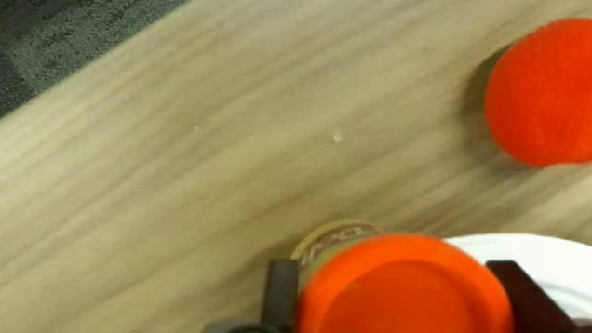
Question: Which object, the spot at pixel (182,189) or the spot at pixel (396,242), has more distance to the camera?
Answer: the spot at pixel (182,189)

Question: How much farther from the camera is the spot at pixel (1,60) than the spot at pixel (165,46), in centimeters?
Answer: 98.6 cm

Question: Camera-to-spot at pixel (357,142) range, in centimeters?
Answer: 22.6 cm

Question: How far off is the spot at pixel (1,60) from the spot at pixel (396,242), in centimeters?
Answer: 119.6 cm

Question: The spot at pixel (296,143) is how far from the camera, in centimeters?
Answer: 22.3 cm

